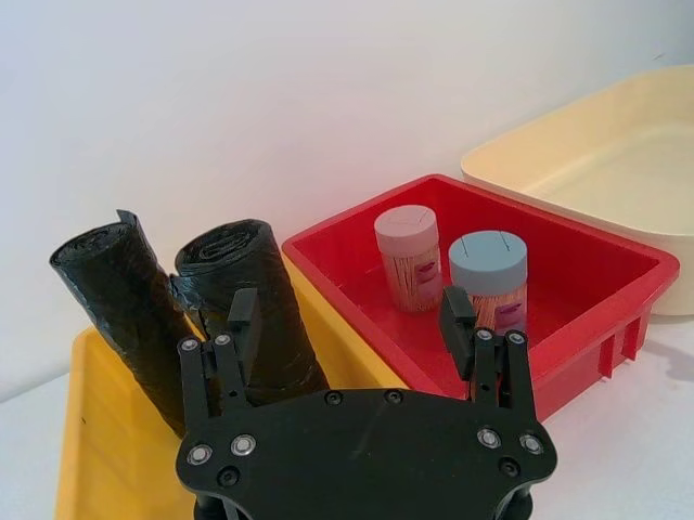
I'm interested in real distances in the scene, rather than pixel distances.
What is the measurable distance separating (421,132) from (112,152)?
1.025 feet

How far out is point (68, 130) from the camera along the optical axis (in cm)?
31.9

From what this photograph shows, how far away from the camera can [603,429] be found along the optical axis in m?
0.268

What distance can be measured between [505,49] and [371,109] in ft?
0.669

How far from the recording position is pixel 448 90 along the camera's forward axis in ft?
1.587

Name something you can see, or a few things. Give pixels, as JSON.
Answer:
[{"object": "yellow bin", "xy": [82, 432]}]

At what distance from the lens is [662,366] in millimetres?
301

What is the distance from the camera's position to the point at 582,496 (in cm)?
23.6

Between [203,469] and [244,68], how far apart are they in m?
0.339

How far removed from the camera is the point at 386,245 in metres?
0.336

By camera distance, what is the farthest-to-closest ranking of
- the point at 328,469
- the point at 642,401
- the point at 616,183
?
the point at 616,183 > the point at 642,401 > the point at 328,469

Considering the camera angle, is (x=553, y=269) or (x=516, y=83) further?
(x=516, y=83)

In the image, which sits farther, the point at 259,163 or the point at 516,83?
the point at 516,83

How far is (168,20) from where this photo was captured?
0.323 metres

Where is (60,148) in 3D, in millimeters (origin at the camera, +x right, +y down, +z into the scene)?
(-217, -86, 322)

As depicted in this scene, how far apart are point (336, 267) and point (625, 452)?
10.40 inches

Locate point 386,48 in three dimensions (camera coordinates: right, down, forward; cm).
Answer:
(4.1, -21.4, 42.4)

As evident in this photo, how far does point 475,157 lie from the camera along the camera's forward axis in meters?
0.477
